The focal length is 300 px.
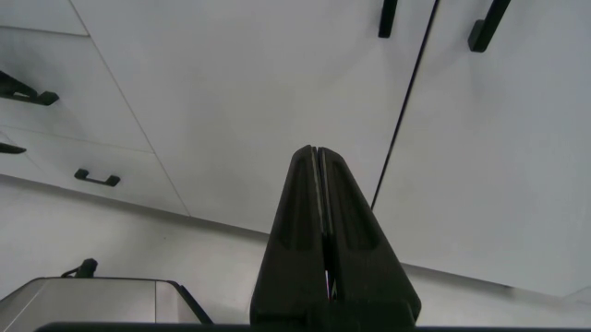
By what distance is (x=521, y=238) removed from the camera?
0.507m

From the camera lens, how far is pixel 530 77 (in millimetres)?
300

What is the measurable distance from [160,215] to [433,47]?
78.0 cm

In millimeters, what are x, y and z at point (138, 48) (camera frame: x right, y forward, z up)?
(-195, 371, 147)

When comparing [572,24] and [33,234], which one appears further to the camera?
[33,234]

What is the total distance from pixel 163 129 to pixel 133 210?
1.535 ft

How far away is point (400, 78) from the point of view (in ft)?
1.097

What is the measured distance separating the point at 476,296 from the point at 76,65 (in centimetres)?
89.4

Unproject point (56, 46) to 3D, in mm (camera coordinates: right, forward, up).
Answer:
(-319, 400, 162)

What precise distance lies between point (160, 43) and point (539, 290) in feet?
2.673

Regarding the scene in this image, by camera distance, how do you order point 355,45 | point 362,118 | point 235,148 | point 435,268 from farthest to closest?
1. point 435,268
2. point 235,148
3. point 362,118
4. point 355,45

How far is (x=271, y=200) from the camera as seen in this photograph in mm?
583

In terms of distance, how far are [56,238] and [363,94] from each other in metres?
0.880

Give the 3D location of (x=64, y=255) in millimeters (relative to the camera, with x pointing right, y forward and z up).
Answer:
(-589, 762, -227)

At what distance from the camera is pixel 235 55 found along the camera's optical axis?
35.1 centimetres

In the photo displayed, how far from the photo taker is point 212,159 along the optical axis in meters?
0.518

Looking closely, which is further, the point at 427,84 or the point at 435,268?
the point at 435,268

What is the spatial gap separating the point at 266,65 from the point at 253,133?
0.396ft

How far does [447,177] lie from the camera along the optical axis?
43.8cm

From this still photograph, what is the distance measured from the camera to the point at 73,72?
1.416 ft

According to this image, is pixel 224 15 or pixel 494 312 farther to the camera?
pixel 494 312

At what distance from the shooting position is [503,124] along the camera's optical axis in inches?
13.77

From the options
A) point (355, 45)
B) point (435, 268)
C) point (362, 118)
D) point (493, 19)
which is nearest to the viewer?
point (493, 19)
